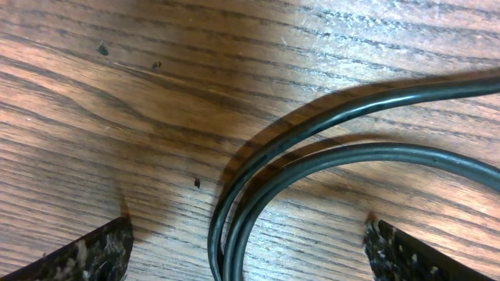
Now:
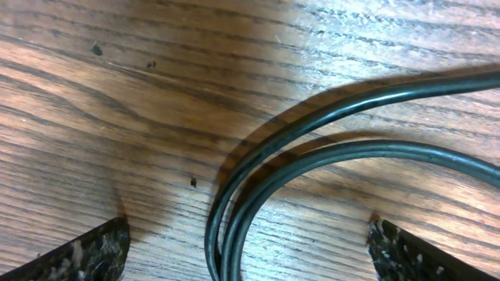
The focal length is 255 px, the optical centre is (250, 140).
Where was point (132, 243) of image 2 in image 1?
[135, 243]
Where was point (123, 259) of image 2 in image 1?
[126, 259]
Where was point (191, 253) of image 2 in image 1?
[193, 253]
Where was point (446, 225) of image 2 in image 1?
[449, 228]
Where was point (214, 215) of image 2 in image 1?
[218, 216]
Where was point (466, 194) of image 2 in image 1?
[468, 197]
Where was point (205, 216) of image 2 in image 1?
[208, 217]
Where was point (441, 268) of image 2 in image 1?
on the gripper
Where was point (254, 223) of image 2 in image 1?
[257, 224]
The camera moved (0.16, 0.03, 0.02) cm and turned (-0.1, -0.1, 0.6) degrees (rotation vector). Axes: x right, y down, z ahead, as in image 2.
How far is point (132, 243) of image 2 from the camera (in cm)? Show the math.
Match in image 1: (135, 243)
Lens distortion: small
Corrected for the turn = (135, 243) rotated by (0.1, 0.1, -0.6) degrees = (137, 244)
Disparity in x = 137 - 132 = 5 px, too small to triangulate
Estimated depth ≈ 9.8 cm
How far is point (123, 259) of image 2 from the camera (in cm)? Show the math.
Match in image 1: (126, 259)
Lens distortion: small
Corrected for the turn = (126, 259) rotated by (0.1, 0.1, -0.6) degrees = (128, 260)
Disparity in x = 128 - 123 = 5 px, too small to triangulate
Estimated depth ≈ 9.4 cm
